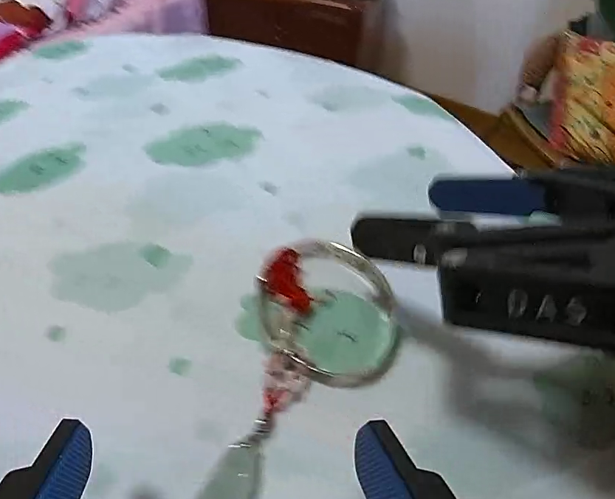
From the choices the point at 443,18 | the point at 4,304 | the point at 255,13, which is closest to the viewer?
the point at 4,304

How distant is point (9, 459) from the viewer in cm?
12.0

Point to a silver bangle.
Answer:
[328,316]

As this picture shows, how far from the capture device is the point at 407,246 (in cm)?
15.5

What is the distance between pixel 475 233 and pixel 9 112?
0.340 m

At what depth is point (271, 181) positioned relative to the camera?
0.820 ft

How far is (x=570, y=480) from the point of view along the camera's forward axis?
0.140 meters

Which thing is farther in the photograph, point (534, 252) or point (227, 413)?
point (227, 413)

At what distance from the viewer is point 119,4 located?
1.073 m

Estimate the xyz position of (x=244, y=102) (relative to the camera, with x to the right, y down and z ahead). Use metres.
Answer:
(-0.042, -0.106, 0.314)

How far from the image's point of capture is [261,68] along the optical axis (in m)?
0.357

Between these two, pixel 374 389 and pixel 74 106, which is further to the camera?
pixel 74 106

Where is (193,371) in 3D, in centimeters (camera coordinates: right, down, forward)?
(-4.2, 4.5, 16.0)

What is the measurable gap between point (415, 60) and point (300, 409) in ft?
5.627

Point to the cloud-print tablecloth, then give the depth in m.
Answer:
(143,154), 0.260 m

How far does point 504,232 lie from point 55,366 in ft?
0.540

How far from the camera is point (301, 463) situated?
0.138 metres

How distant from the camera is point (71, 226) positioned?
21.0 centimetres

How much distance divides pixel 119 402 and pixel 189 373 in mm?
28
